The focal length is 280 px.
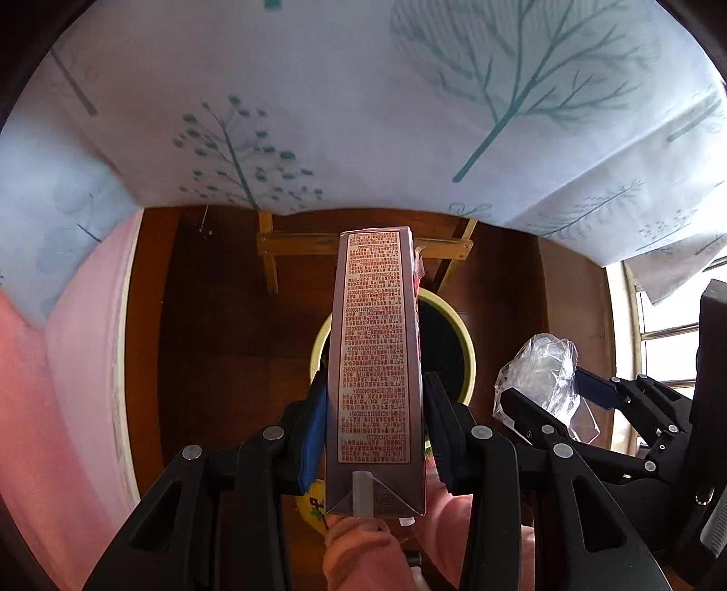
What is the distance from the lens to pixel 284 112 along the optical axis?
6.8 cm

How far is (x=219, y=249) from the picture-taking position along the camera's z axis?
22.21 inches

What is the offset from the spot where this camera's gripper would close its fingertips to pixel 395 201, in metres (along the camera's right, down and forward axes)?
(0.010, -0.091, 0.002)

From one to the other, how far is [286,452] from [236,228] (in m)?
0.64

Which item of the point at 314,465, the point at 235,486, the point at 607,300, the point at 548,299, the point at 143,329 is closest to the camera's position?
the point at 235,486

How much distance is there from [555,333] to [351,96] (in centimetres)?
76.8

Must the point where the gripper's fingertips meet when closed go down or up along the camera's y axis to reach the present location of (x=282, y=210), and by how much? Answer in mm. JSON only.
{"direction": "up", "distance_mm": 88}

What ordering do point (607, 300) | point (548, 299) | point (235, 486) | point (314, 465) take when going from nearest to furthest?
point (235, 486)
point (314, 465)
point (607, 300)
point (548, 299)

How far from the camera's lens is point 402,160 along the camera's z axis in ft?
0.33

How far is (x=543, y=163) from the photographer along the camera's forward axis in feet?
0.30

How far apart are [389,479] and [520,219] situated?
0.16 meters

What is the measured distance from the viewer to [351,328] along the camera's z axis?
11.1cm

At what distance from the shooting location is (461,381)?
41.8cm

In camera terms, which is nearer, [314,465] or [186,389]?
[314,465]

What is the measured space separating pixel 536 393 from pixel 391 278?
13.1cm

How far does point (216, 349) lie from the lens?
536 mm

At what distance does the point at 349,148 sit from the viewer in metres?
0.09

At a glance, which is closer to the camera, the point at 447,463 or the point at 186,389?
the point at 447,463

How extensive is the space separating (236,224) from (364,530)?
72.2 cm

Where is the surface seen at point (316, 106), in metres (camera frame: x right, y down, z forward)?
(-0.018, -0.064, 0.068)

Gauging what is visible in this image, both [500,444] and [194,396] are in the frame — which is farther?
[194,396]

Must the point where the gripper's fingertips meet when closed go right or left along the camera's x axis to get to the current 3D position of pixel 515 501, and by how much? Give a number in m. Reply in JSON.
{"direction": "right", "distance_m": 0.032}

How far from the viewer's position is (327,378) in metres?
0.10

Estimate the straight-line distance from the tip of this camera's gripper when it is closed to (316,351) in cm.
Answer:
23.7

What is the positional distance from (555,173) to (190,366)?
0.67 metres

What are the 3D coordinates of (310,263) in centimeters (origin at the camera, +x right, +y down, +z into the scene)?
(-15.0, -11.2, 62.4)

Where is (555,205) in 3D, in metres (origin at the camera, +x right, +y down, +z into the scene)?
(0.103, -0.061, 0.127)
